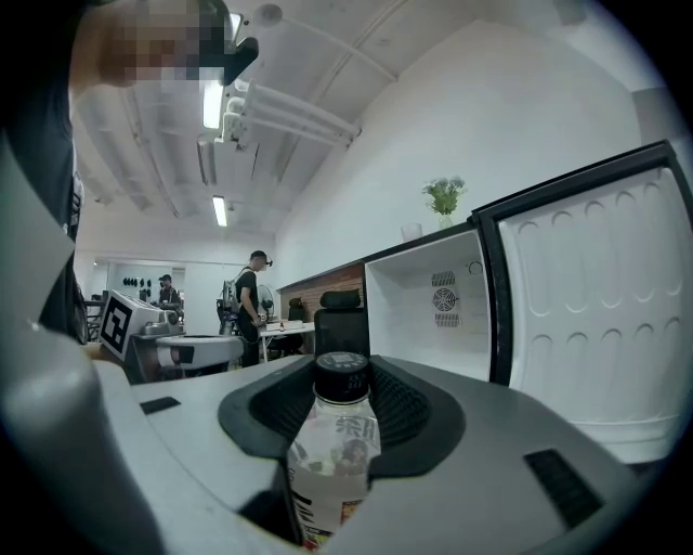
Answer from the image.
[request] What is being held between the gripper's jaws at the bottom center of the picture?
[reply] a bottle with a black cap
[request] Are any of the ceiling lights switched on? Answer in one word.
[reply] Yes
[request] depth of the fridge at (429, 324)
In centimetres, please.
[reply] 59
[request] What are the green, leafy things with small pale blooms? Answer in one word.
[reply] flowers
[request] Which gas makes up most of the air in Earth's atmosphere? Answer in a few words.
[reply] nitrogen gas
